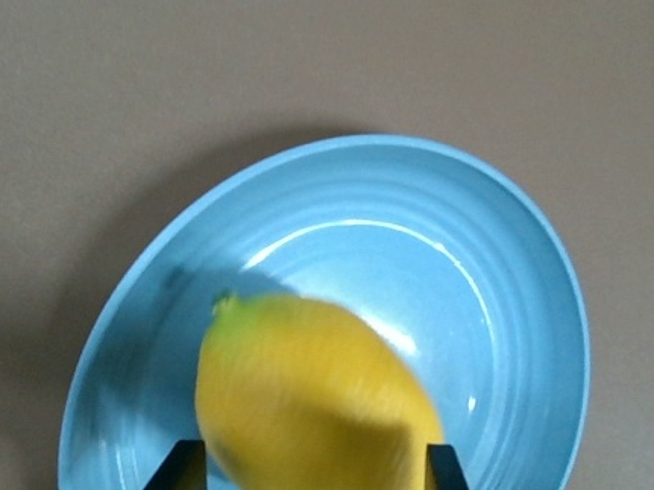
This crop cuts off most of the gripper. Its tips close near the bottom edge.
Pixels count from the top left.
<question>Find the offset of the blue plate @ [402, 229] from the fingertip point, expressed in the gripper frame. Reply in plain English.</question>
<answer>1.1 in to the right, 2.8 in up and 2.2 in forward to reach the blue plate @ [402, 229].</answer>
<question>In this image, how far are the gripper's fingertips from the lemon? Tell me briefly.</question>
<answer>Approximately 1.1 in.</answer>
